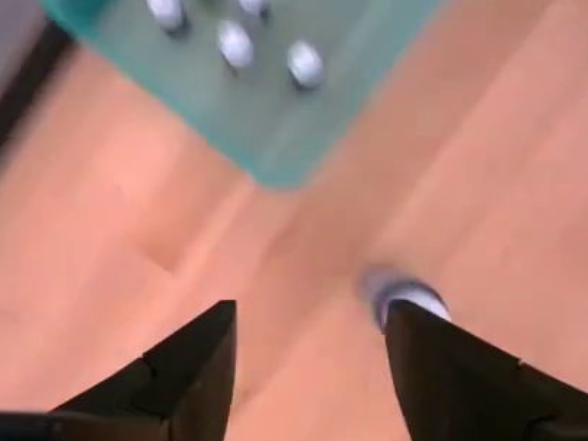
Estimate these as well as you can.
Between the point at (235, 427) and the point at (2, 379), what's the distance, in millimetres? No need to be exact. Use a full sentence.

The vector from the point at (235, 427) to the point at (2, 379) has a length of 171 millimetres.

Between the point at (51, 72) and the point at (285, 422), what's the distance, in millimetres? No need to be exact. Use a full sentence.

The vector from the point at (51, 72) to the point at (285, 422) has a length of 291 millimetres.

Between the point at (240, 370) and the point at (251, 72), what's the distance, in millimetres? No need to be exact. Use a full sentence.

The vector from the point at (240, 370) to the point at (251, 72) has a length of 204 millimetres.

